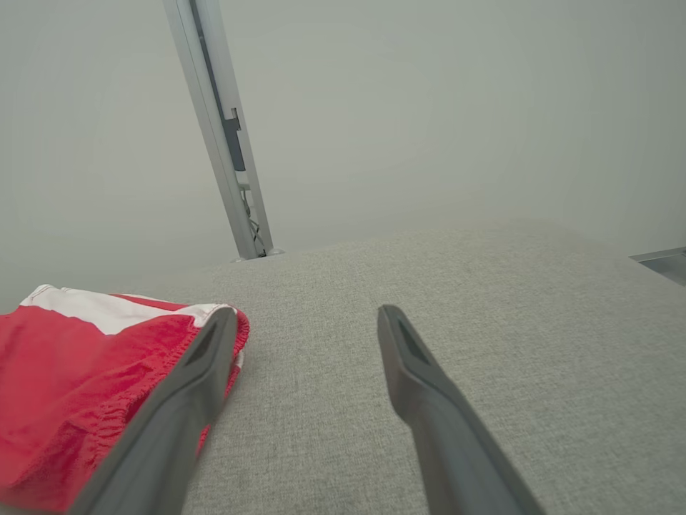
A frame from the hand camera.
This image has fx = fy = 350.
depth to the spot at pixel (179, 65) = 53.8 centimeters
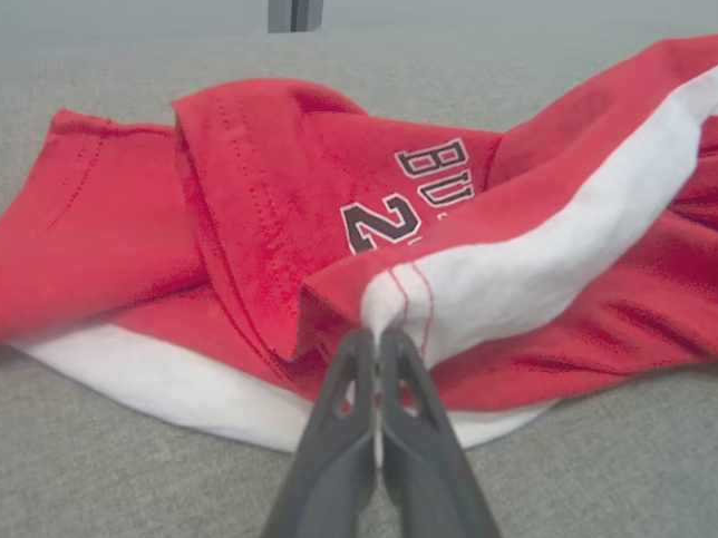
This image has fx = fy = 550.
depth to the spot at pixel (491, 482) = 14.3 centimeters
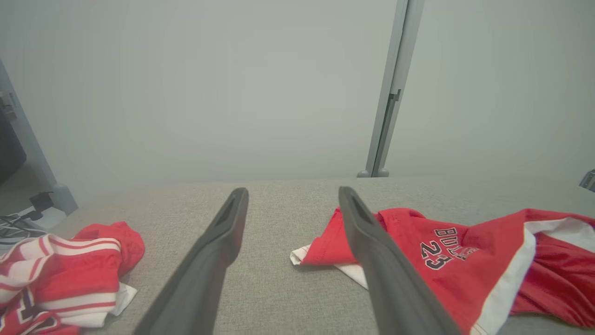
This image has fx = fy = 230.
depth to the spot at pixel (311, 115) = 66.4 centimeters
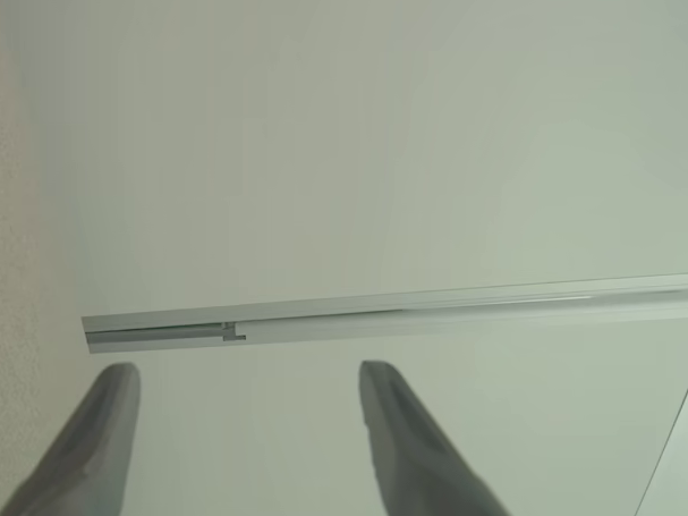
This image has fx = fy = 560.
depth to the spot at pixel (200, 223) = 74.1 centimeters
